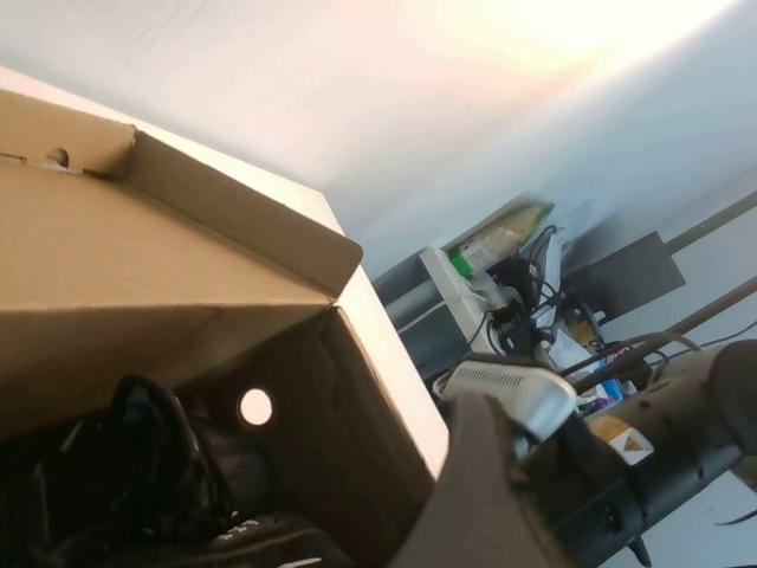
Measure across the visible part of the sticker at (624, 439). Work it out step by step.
True size ≈ 2.9 cm
Opposite edges: (600, 418), (644, 457)
Apparent size = √((644 - 600)² + (457 - 418)²) = 59 px
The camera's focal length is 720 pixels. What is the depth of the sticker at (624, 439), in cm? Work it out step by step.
Distance = focal length · true size / apparent size = 720 · 2.9 / 59 = 35.4 cm
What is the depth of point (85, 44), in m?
0.583
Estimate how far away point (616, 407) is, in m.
0.368
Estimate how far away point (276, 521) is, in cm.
39.2
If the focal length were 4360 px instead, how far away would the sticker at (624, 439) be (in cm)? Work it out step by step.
Distance = focal length · true size / apparent size = 4360 · 2.9 / 59 = 214.3 cm
